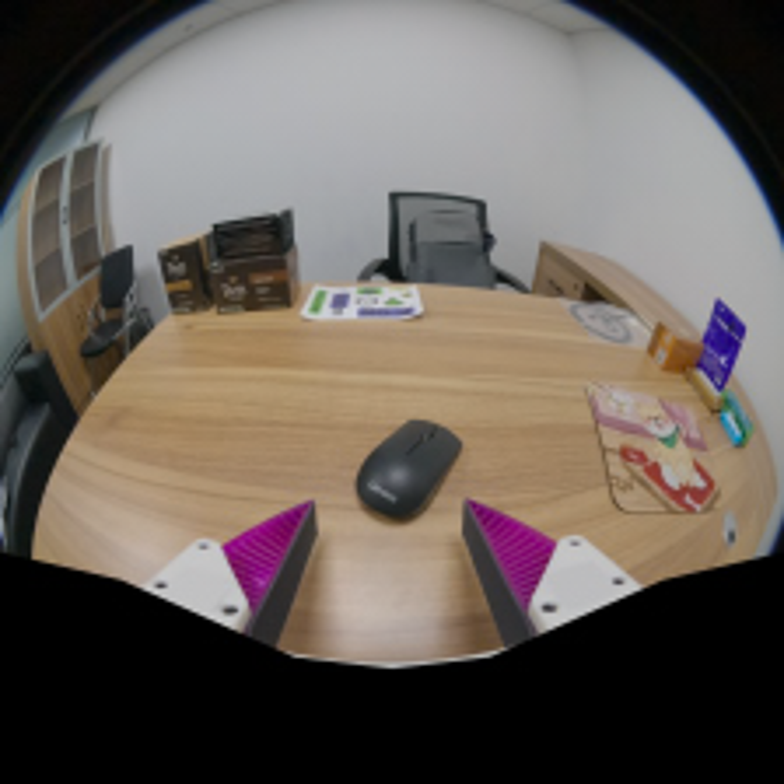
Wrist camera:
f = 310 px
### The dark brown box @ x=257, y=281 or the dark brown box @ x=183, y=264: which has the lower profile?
It's the dark brown box @ x=257, y=281.

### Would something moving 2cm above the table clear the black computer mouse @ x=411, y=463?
no

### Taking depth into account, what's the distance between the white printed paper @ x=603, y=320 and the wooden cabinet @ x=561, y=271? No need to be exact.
~65cm

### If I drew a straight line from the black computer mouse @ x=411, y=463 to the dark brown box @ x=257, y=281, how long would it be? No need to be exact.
About 41cm apart.

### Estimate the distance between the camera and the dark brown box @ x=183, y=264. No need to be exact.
Somewhere near 43cm.

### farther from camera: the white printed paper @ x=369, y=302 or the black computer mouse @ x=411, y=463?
Farther: the white printed paper

